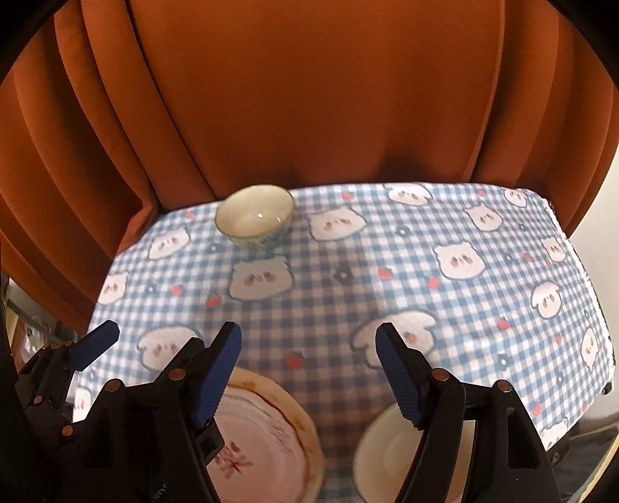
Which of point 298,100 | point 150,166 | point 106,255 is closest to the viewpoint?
point 298,100

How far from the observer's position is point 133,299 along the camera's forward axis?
1.135ft

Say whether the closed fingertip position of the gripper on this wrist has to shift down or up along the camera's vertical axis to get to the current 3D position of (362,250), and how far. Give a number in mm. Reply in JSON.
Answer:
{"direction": "up", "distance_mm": 61}

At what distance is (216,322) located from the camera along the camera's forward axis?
31.5 centimetres

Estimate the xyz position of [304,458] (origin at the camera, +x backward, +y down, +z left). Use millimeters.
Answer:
(-165, 177, 3)

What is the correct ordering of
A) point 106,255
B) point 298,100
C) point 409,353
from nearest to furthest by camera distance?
point 409,353 → point 298,100 → point 106,255

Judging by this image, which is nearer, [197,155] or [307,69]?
[307,69]

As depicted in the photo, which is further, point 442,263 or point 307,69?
point 442,263

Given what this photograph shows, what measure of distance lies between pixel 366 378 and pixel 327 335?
75mm

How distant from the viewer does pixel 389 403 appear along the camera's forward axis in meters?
0.235

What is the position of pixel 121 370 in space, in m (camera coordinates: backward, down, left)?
(-0.265, 0.168, 0.298)

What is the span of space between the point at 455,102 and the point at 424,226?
0.826 feet

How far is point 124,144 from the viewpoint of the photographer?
11.37 inches

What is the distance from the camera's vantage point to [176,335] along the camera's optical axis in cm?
30.4

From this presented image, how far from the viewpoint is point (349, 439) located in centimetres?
21.3

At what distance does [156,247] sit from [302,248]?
0.305 m

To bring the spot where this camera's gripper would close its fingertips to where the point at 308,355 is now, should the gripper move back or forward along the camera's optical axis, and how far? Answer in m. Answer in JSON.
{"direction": "forward", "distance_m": 0.151}

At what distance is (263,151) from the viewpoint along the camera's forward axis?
39.6cm

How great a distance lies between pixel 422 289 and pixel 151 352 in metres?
0.417

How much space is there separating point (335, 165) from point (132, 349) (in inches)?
19.37

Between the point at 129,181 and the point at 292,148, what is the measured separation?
12.66 inches

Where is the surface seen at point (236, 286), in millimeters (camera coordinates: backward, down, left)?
(-349, 32, 108)

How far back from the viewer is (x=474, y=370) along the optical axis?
0.781 ft

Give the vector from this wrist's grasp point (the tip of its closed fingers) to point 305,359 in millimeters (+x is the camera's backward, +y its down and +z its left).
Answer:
(-148, 79, 4)

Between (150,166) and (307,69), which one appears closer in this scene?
(307,69)

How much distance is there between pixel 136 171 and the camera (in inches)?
13.33

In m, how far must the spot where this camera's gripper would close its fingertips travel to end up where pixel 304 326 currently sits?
0.180
